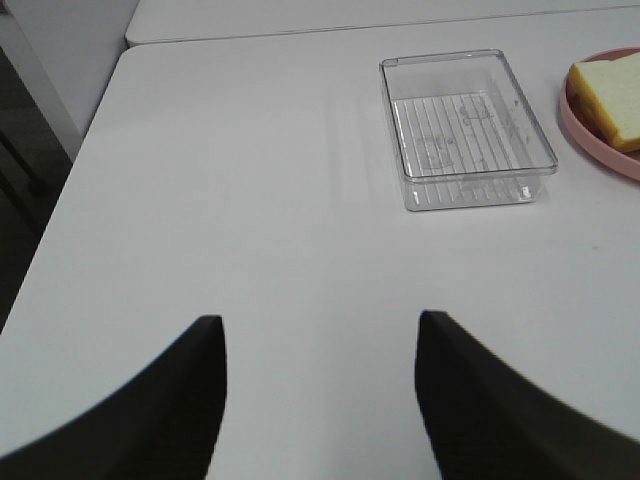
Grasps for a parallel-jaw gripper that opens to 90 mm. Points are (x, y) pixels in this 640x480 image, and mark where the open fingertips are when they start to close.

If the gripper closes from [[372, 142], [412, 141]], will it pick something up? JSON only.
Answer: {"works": true}

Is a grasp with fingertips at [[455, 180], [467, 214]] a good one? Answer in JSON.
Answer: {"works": true}

